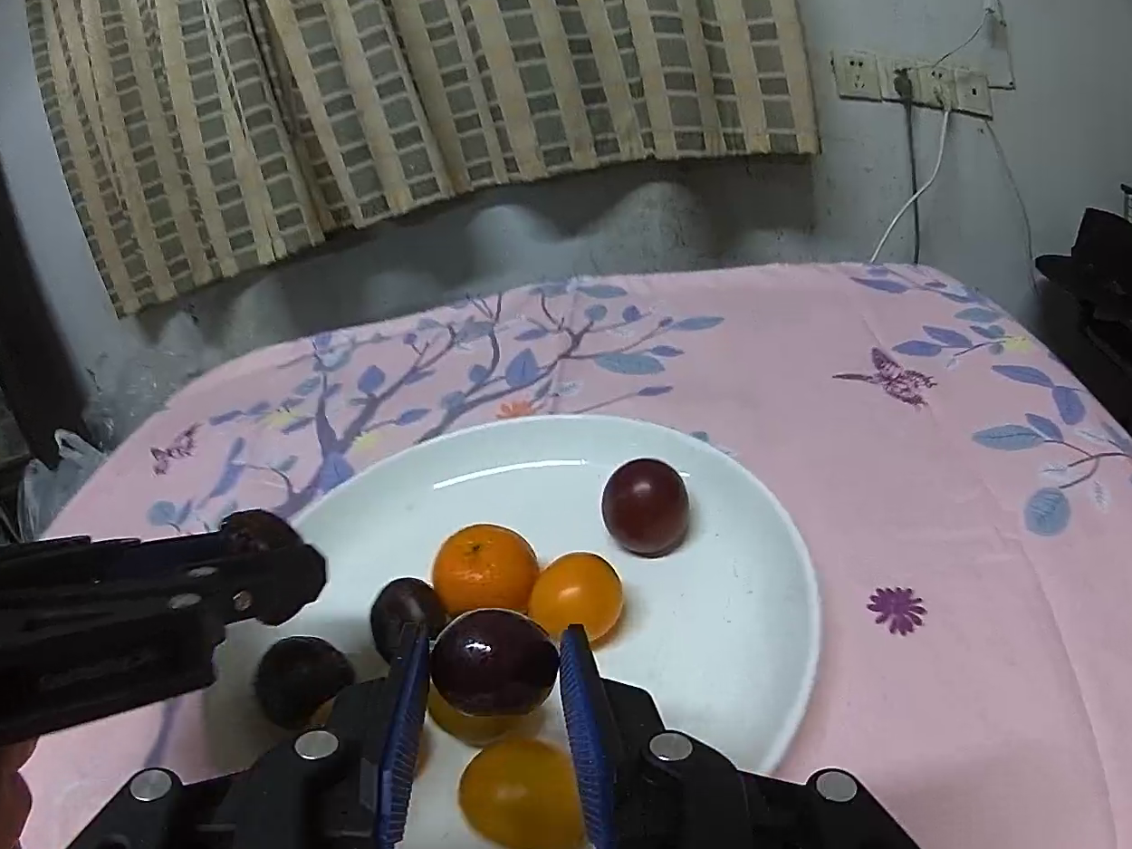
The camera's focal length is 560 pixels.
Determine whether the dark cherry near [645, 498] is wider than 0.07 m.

no

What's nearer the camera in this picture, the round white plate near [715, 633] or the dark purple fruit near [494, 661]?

dark purple fruit

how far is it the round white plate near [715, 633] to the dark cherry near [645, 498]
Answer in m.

0.064

